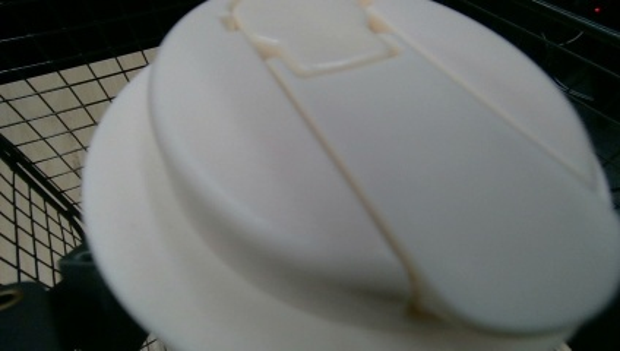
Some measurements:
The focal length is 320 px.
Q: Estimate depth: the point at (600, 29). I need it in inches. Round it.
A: 4 inches
